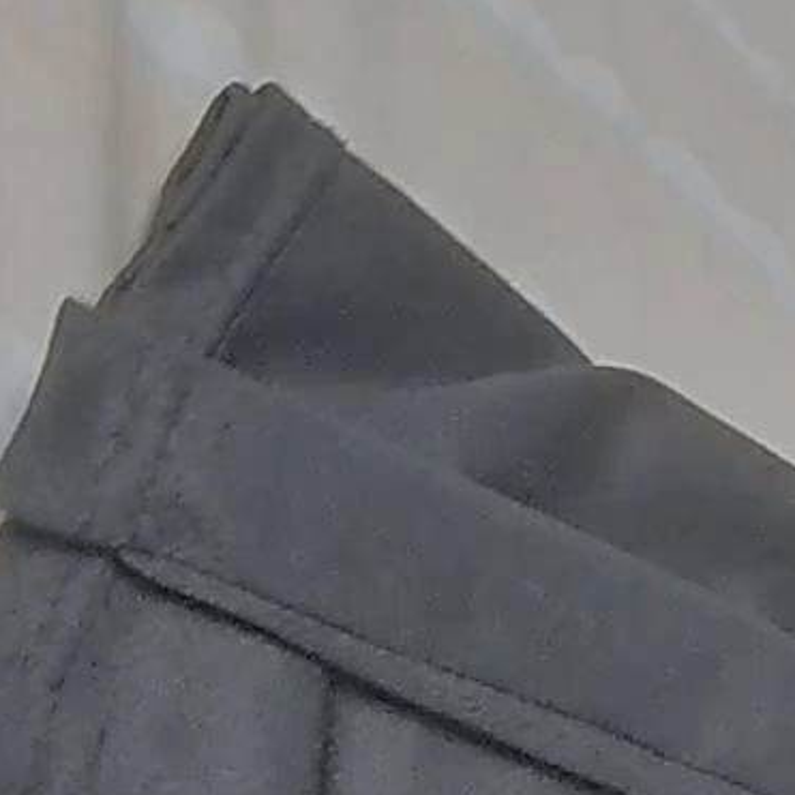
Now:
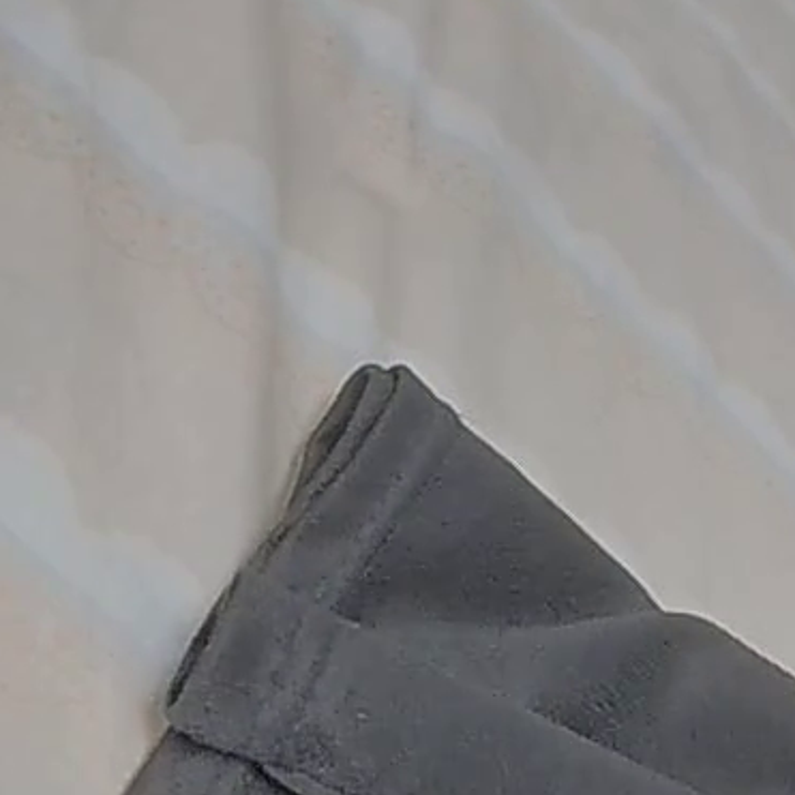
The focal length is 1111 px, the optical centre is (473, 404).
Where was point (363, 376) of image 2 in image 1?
[226, 97]
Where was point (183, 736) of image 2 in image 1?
[22, 526]
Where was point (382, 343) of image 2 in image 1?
[249, 69]
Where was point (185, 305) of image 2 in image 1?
[10, 34]
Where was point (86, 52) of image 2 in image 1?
out of view
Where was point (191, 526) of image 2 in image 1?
[25, 282]
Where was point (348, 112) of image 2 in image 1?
out of view
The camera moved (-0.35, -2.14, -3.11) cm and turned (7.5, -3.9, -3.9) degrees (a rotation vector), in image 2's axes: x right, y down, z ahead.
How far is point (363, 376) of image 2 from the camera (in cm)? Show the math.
In image 1: (226, 97)
Lens distortion: too large to triangulate
Depth ~ 20.9 cm
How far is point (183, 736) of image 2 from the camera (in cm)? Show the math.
In image 1: (22, 526)
Lens distortion: too large to triangulate
Depth ~ 16.3 cm
